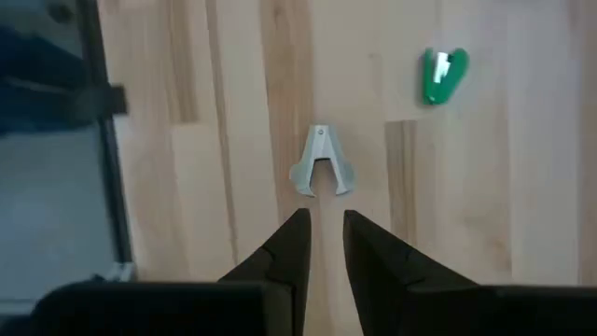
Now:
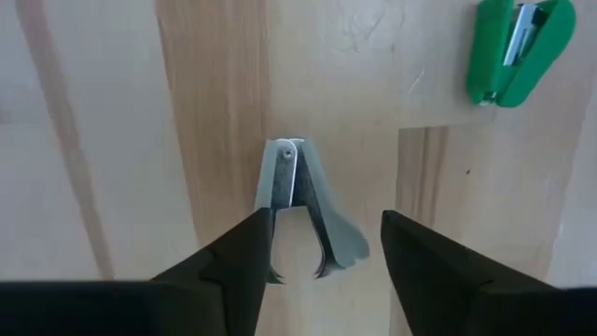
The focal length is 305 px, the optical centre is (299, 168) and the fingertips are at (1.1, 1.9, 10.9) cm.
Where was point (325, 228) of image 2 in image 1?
[336, 169]
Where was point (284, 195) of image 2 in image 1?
[318, 152]
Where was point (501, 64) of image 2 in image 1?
[431, 81]
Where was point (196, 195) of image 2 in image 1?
[276, 156]
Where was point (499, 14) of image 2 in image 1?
[427, 57]
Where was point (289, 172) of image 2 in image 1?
[321, 140]
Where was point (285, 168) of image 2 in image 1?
[319, 138]
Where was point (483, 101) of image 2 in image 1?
[427, 102]
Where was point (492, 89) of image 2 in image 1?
[428, 94]
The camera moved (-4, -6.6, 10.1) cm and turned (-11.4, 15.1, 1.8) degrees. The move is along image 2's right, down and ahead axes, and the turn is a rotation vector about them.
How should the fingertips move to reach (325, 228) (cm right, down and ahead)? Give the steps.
Match in image 1: (336, 169)
Lens distortion: small
Without the rotation = (336, 169) rotated by (11.4, -15.1, -1.8) degrees = (254, 107)
Shift in y = 107 - 228 = -121 px
Pixels from centre = 107 - 168 = -61 px
Depth = (focal length * move down - pixels from centre * move ahead) / shift = (305 * (-6.6) - (-61) * 10.1) / (-121) = (-2013 - (-616.1)) / (-121) = -1396.9 / (-121) = 11.5 cm
Right of the camera = (x - centre x) * depth / focal length = (325 - 299) * 11.5 / 305 = 1.0 cm
Down from the camera = (y - centre y) * depth / focal length = (228 - 168) * 11.5 / 305 = 2.3 cm
Offset = (right, down, depth) - fingertips = (1.0, 2.3, 11.5) - (1.1, 1.9, 10.9) = (-0.1, 0.4, 0.6) cm
Between the fingers? yes
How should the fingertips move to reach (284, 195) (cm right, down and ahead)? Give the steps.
Match in image 1: (318, 152)
Lens distortion: small
Without the rotation = (318, 152) rotated by (11.4, -15.1, -1.8) degrees = (234, 89)
Shift in y = 89 - 195 = -106 px
Pixels from centre = 89 - 168 = -79 px
Depth = (focal length * move down - pixels from centre * move ahead) / shift = (305 * (-6.6) - (-79) * 10.1) / (-106) = (-2013 - (-797.9)) / (-106) = -1215.1 / (-106) = 11.5 cm
Right of the camera = (x - centre x) * depth / focal length = (284 - 299) * 11.5 / 305 = -0.6 cm
Down from the camera = (y - centre y) * depth / focal length = (195 - 168) * 11.5 / 305 = 1.0 cm
Offset = (right, down, depth) - fingertips = (-0.6, 1.0, 11.5) - (1.1, 1.9, 10.9) = (-1.7, -0.9, 0.6) cm
Between the fingers? maybe
